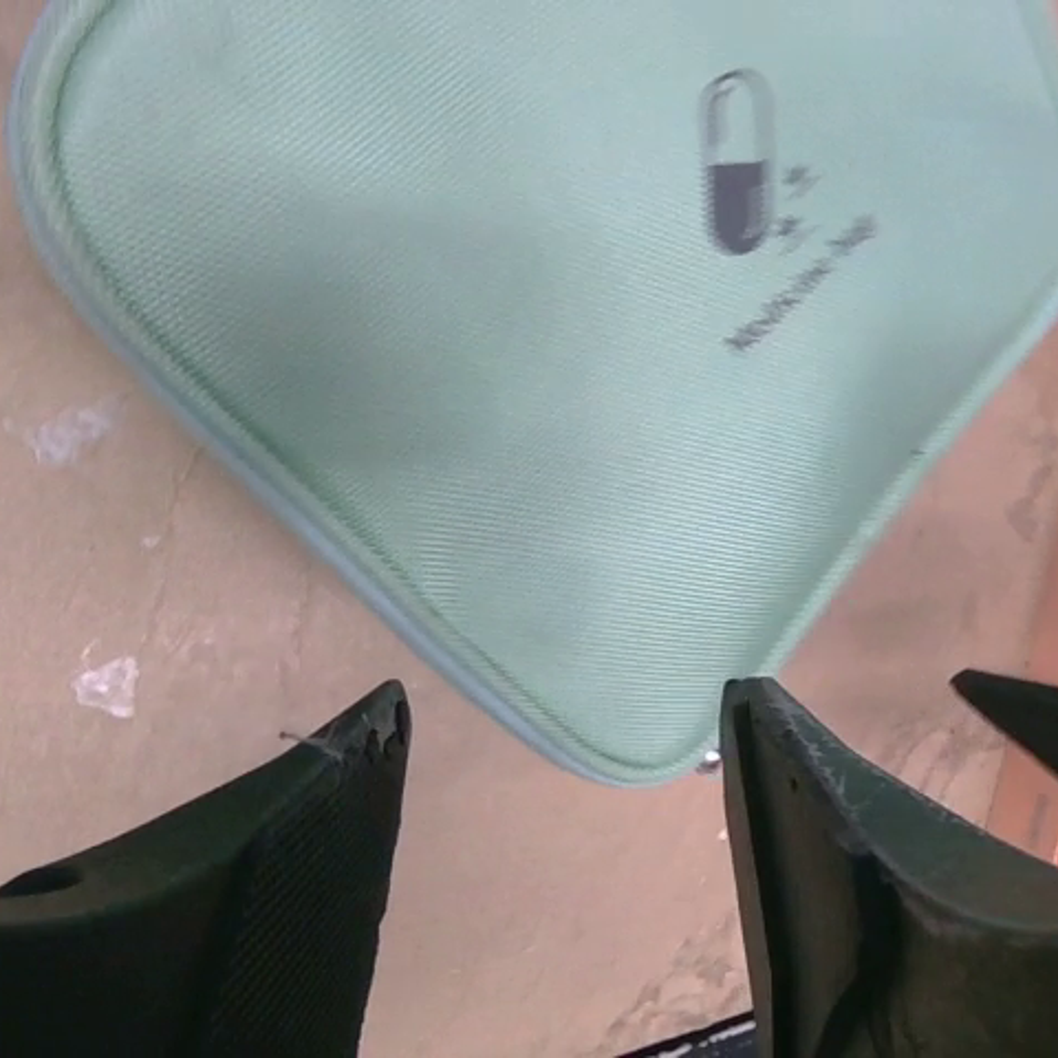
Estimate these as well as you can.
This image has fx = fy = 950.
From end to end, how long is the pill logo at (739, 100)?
around 0.04 metres

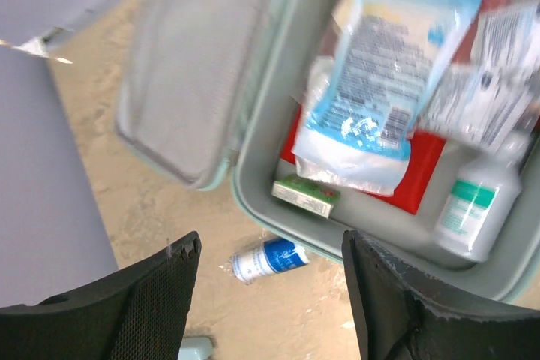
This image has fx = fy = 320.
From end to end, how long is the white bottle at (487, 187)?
around 0.10 metres

